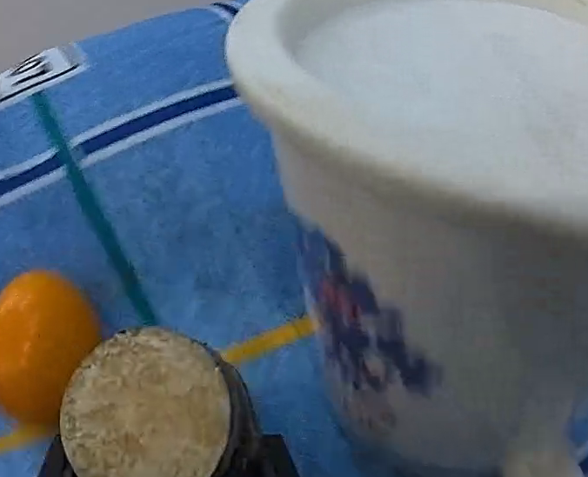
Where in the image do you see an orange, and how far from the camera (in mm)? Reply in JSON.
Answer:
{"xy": [36, 345], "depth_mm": 123}

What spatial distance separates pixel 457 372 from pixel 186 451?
5.1 cm

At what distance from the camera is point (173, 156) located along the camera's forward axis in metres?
0.165

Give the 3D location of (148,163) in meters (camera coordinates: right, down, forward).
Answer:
(-0.045, -0.024, 0.162)

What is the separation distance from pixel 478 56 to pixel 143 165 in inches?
4.30

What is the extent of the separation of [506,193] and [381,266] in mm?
23

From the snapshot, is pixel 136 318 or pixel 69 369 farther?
pixel 136 318

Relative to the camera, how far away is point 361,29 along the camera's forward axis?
0.322 feet

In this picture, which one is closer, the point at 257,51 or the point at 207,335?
the point at 257,51

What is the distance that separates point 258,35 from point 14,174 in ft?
0.352

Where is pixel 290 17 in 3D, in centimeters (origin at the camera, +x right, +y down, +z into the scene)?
(0.1, -4.1, 9.4)

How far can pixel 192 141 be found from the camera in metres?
0.167

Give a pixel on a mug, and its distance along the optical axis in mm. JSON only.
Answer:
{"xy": [489, 271], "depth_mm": 62}

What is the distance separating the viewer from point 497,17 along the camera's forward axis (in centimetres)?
10.3

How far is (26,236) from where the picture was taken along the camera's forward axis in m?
0.151

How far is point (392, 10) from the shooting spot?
0.104 meters

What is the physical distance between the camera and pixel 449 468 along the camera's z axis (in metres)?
0.111

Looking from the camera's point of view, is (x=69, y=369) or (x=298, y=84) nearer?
(x=298, y=84)

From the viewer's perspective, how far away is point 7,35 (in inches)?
43.16
